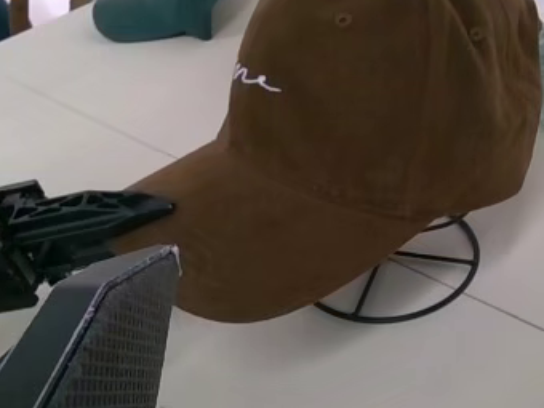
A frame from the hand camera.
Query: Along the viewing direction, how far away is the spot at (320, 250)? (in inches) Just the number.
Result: 11.6
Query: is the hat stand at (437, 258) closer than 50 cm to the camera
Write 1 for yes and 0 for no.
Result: 1
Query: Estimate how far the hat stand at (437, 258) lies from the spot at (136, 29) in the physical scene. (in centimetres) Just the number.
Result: 54.6
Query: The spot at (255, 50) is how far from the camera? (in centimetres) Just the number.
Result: 30.6
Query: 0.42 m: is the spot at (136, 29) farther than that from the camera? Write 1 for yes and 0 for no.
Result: 1
